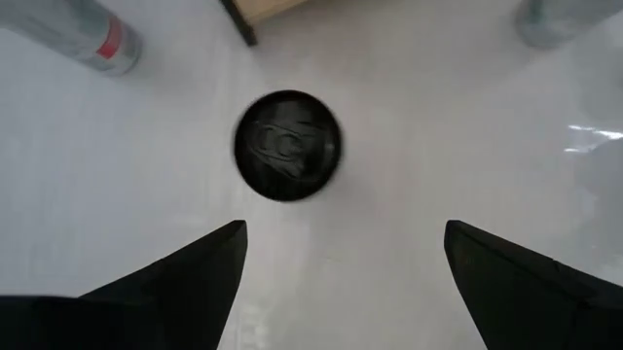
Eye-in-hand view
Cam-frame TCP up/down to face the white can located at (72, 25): Up.
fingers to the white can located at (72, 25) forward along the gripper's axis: 15.8 centimeters.
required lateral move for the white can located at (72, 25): Left.
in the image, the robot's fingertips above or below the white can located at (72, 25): Below.
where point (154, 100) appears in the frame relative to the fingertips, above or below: Above.
